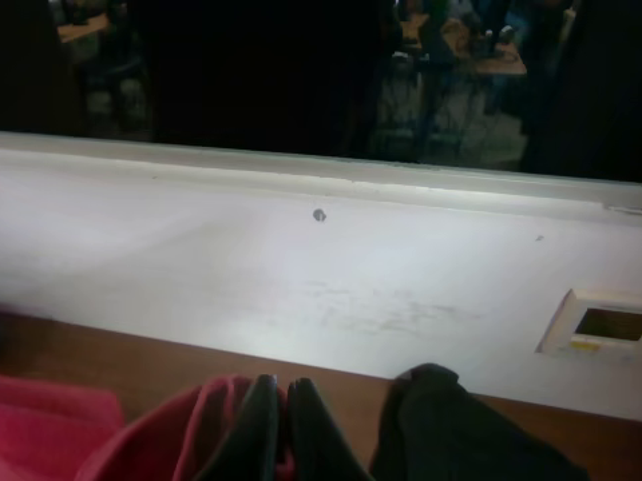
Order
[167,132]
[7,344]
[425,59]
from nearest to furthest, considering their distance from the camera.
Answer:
[425,59]
[167,132]
[7,344]

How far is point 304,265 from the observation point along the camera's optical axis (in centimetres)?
64.4

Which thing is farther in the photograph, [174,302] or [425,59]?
[174,302]

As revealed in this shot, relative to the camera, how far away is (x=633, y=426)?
73.7 cm

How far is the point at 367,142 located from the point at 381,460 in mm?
463

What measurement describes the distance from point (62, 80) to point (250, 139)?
0.278 metres

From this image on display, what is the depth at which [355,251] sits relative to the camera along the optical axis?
0.615 metres

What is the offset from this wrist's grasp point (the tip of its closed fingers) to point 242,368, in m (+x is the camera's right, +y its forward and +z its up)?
(-0.135, 0.683, -0.197)

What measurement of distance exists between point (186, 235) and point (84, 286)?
0.881 feet

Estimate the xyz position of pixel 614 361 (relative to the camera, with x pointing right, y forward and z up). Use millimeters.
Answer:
(428, 670, -177)

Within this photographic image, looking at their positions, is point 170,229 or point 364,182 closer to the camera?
point 364,182

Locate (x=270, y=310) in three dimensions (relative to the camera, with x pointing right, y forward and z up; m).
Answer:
(-0.085, 0.716, -0.116)

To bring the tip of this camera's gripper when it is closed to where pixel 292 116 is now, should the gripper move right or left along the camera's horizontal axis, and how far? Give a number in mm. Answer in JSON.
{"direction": "left", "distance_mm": 30}

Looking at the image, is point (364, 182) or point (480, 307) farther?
point (480, 307)

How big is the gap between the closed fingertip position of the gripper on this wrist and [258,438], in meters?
0.030

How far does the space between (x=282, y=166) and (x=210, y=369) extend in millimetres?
413

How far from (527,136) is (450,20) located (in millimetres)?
168

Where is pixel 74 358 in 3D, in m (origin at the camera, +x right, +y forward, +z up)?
(-0.459, 0.767, -0.221)

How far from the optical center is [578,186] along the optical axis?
0.554m

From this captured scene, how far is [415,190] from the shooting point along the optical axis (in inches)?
21.67

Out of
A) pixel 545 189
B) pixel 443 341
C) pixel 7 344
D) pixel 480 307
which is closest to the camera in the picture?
pixel 545 189

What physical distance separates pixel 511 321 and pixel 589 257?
0.141 m

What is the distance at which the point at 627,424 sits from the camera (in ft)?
2.429

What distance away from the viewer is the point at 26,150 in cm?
59.8

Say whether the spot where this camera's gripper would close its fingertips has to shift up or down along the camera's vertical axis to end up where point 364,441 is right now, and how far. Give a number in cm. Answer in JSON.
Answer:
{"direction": "down", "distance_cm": 28.0}

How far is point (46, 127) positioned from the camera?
2.038 feet

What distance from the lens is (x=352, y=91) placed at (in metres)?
0.532
